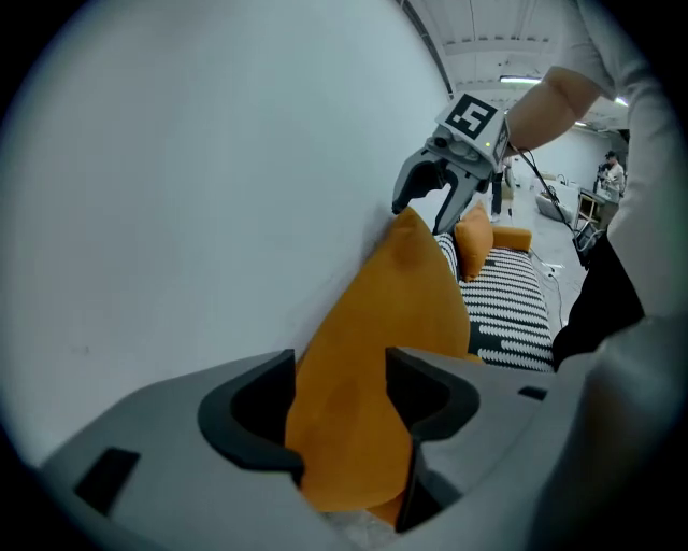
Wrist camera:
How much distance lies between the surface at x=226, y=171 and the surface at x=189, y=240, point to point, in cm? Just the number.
6
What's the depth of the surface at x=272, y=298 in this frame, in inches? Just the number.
6
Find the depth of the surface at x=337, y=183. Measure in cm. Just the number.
20
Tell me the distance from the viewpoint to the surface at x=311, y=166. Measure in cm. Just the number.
16
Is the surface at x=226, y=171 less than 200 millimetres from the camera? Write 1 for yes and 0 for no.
1
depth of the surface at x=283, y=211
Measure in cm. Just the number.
15
